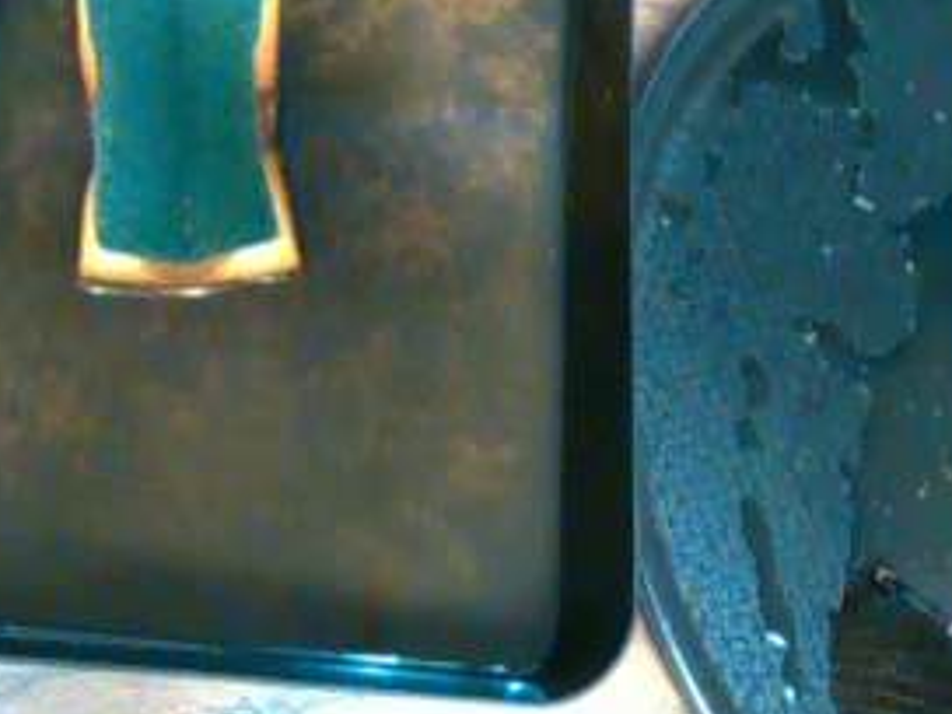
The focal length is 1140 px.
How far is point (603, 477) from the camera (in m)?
0.293
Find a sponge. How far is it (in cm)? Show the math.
Position in the image: (187, 208)
Endpoints: (93, 119), (275, 117)
Span in the image = sqrt((275 - 93)^2 + (119 - 117)^2) = 182 px
Real span ≈ 4.6 cm
Depth = focal length * real span / span in the image = 1140 * 4.6 / 182 = 28.8 cm
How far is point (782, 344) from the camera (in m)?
0.333
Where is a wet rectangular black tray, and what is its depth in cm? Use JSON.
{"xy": [278, 481], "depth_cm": 29.1}
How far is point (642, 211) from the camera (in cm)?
33.8
